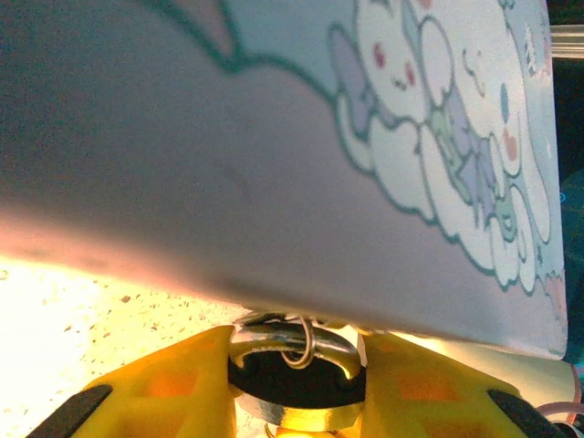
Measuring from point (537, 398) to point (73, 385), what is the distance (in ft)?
1.367

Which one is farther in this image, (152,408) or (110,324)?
(110,324)

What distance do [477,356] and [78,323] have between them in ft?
1.332

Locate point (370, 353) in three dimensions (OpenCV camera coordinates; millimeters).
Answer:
(16, 28, 73)

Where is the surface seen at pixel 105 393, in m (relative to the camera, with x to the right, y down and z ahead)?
(-0.032, 0.030, 0.060)

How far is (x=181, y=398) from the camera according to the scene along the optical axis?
0.060 m

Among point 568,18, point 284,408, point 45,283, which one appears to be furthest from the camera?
point 568,18

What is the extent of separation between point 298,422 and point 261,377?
1.3 centimetres

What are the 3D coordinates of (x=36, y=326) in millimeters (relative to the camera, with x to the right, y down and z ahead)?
(-90, 38, 124)

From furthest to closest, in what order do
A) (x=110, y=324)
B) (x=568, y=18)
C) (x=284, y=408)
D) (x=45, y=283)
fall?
1. (x=568, y=18)
2. (x=110, y=324)
3. (x=45, y=283)
4. (x=284, y=408)

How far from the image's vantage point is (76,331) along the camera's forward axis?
0.136 m

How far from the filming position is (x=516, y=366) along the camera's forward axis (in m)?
0.381

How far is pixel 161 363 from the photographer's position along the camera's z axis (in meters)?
0.070

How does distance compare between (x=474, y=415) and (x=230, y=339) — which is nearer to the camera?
(x=474, y=415)

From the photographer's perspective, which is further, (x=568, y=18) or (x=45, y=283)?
(x=568, y=18)

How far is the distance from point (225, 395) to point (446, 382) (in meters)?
0.041

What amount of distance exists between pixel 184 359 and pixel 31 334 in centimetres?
8.8

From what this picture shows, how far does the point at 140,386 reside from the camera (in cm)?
6.4

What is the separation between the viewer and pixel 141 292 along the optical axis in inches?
6.07

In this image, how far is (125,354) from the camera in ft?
0.516

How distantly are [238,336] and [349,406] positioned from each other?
28mm

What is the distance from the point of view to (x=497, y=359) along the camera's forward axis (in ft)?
1.277

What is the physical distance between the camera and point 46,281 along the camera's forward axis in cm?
12.2
